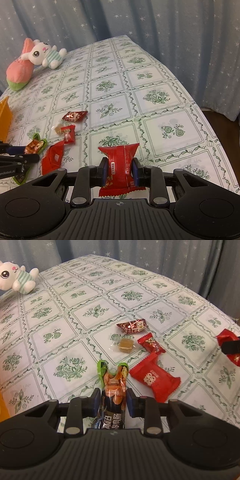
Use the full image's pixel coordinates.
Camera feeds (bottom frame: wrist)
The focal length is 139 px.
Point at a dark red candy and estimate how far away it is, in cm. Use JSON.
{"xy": [132, 325], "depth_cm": 22.6}
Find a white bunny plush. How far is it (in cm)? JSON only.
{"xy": [13, 277], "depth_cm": 28.7}
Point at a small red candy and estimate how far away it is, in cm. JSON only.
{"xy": [151, 346], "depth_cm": 19.9}
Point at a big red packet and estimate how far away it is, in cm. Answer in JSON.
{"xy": [154, 381], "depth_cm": 16.3}
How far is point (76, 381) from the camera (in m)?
0.19
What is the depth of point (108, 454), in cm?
4.6
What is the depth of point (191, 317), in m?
0.25
